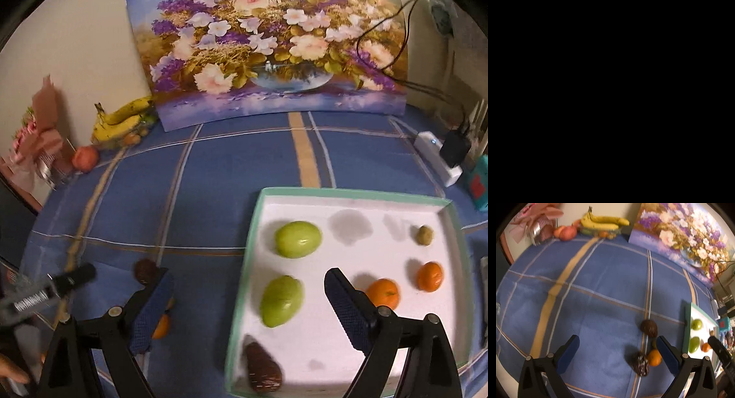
<question>Is the flower painting at column 275, row 57 or the teal-rimmed white tray at column 346, row 192 the nearer one?
1. the teal-rimmed white tray
2. the flower painting</question>
<answer>1.</answer>
<question>Determine whether the surface at column 115, row 193 is positioned farther from the camera than the dark scaly fruit at column 262, row 368.
1. No
2. Yes</question>
<answer>2.</answer>
<question>Tell me which of the surface at column 174, row 173 and the surface at column 205, row 295 sits nearer to the lens.
1. the surface at column 174, row 173
2. the surface at column 205, row 295</question>
<answer>2.</answer>
<question>How much further from the camera does the surface at column 155, row 226 appear to be than the surface at column 236, row 272?
1. 0.105 meters
2. 0.061 meters
3. 0.180 meters
4. 0.308 meters</question>
<answer>2.</answer>
<question>Tell me the distance from the viewpoint to the surface at column 156, row 176.
1. 0.339 meters
2. 0.525 meters
3. 1.259 meters
4. 0.813 meters</question>
<answer>1.</answer>
<question>What's the camera's distance to the surface at column 138, row 179?
1. 0.348 meters
2. 0.167 meters</question>
<answer>1.</answer>
